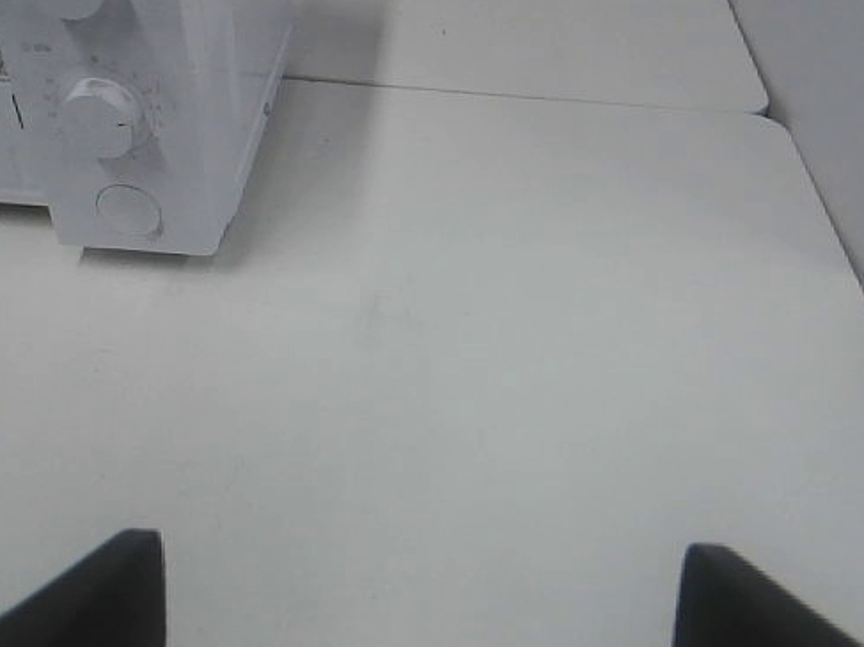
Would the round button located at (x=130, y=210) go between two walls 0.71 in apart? No
